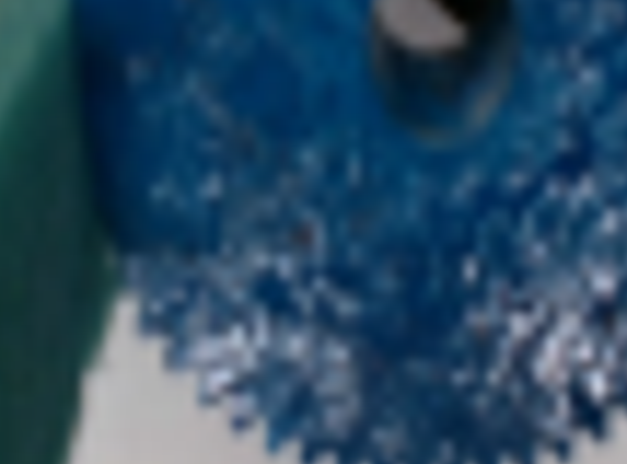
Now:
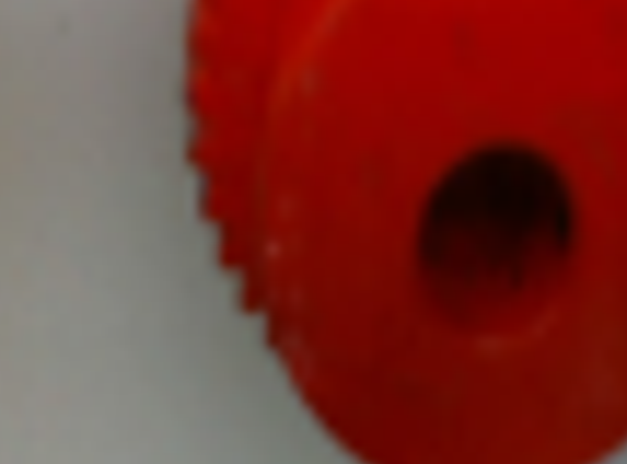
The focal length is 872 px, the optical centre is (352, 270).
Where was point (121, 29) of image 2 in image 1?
out of view
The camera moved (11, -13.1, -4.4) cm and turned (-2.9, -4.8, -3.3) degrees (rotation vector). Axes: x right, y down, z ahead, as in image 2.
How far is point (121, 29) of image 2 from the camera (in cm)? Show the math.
Same point in image 1: out of view, so can't triangulate
Depth ≈ 22.9 cm
